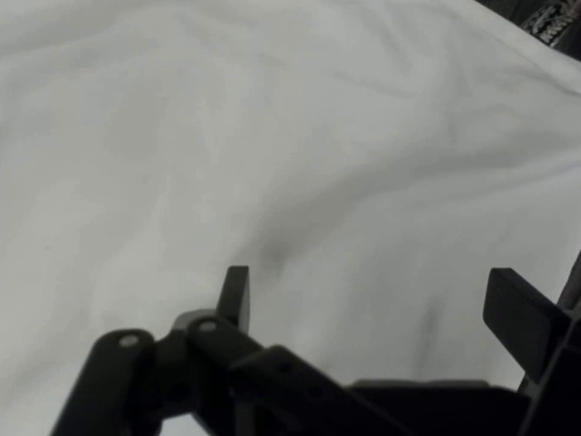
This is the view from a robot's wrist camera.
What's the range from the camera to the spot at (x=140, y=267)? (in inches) 8.3 inches
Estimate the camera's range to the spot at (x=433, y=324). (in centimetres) 22.8 centimetres
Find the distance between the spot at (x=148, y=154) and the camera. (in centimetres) 20.8 centimetres
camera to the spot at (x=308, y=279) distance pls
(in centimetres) 22.0 centimetres
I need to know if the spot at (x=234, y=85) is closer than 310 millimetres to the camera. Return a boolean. true
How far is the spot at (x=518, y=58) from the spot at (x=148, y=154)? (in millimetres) 186 millimetres
